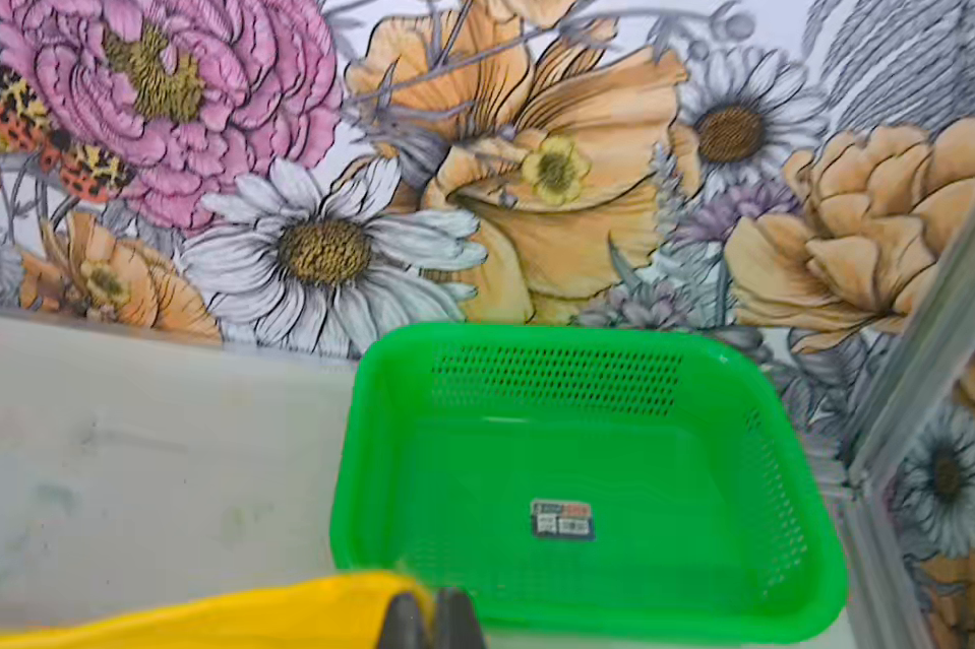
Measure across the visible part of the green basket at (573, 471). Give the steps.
Actual span ≈ 37.5 cm
Edge pixels: (340, 465), (819, 496)
Span in pixels = sqrt((819 - 340)^2 + (496 - 465)^2) = 480 px
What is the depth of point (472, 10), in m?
0.541
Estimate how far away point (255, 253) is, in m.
0.731
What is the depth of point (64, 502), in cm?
63.1
